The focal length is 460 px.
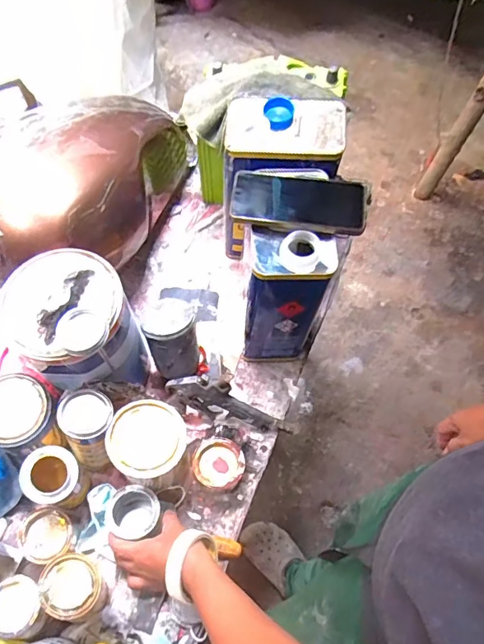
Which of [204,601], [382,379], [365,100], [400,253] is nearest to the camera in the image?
[204,601]

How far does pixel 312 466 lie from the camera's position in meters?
1.407

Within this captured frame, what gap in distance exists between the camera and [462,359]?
1661 millimetres

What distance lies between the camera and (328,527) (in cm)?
131.0

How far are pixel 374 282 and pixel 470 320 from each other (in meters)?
0.352

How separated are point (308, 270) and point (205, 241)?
1.279ft

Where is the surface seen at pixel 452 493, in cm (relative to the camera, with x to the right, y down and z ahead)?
(16.8, 13.9, 37.4)

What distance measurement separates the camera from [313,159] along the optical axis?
696 mm

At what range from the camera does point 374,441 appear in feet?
4.821

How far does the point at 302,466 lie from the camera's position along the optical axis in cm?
140.3

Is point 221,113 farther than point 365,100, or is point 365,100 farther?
point 365,100

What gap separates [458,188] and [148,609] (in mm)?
1986

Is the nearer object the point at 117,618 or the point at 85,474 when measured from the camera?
the point at 117,618

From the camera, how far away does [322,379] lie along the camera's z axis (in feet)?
5.106

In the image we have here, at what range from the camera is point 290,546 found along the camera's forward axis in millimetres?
1244

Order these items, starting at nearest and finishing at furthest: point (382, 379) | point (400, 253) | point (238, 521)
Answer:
point (238, 521) → point (382, 379) → point (400, 253)

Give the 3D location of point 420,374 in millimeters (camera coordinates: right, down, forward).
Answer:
(593, 189, 1614)

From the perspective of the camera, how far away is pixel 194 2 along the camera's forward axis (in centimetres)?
242.7

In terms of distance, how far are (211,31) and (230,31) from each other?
96 millimetres

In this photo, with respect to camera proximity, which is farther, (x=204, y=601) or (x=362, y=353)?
(x=362, y=353)

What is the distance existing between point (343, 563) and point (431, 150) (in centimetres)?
196.4

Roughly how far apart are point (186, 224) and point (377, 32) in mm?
2032

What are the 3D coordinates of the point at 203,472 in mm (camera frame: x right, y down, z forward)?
(-55, 217, 631)
